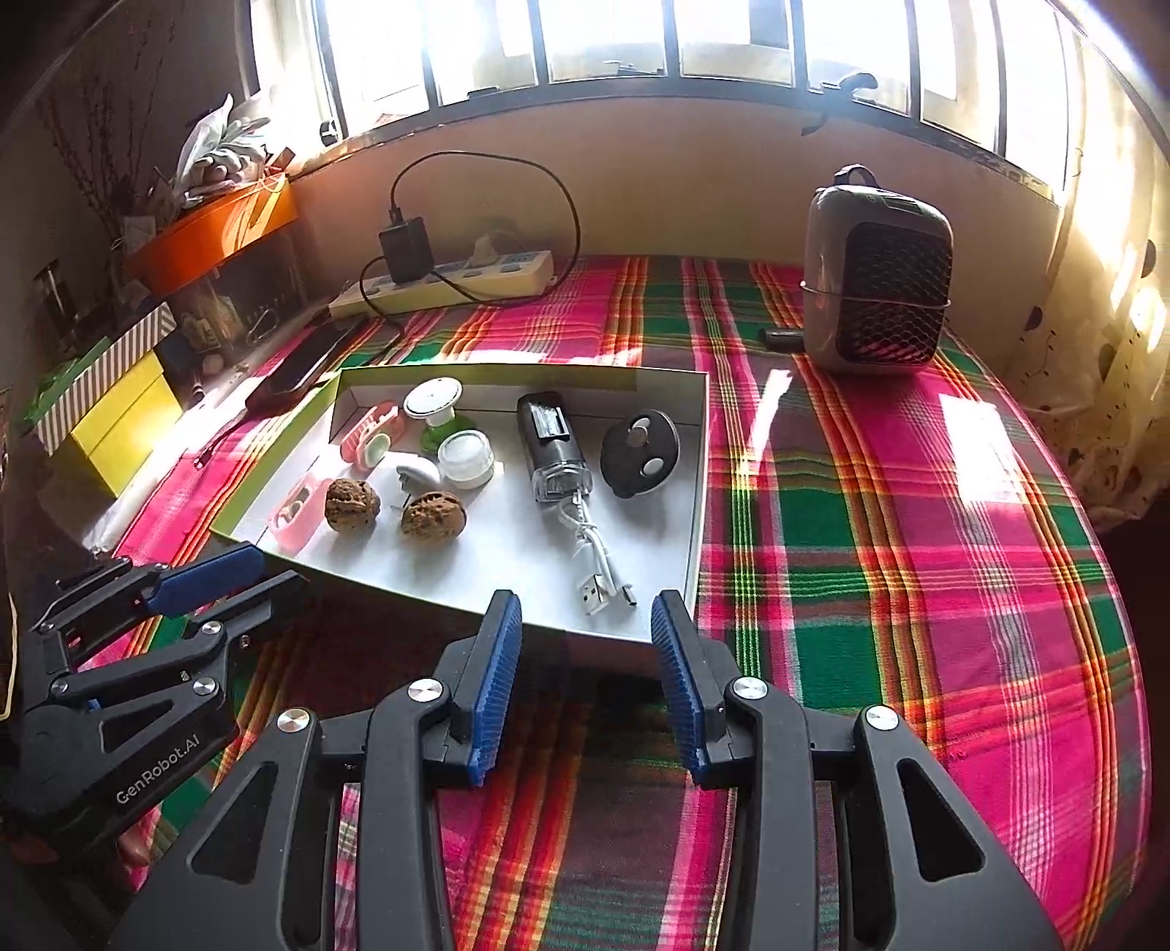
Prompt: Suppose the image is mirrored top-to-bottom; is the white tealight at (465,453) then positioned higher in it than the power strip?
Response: Yes.

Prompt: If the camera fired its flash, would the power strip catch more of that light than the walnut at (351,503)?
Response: No.

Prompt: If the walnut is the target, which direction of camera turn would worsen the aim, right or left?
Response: Right.

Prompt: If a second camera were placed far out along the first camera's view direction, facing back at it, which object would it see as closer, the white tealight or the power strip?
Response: The power strip.

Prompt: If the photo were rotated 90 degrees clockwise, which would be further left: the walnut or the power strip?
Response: The walnut.

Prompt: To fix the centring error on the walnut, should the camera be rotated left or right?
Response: Left.

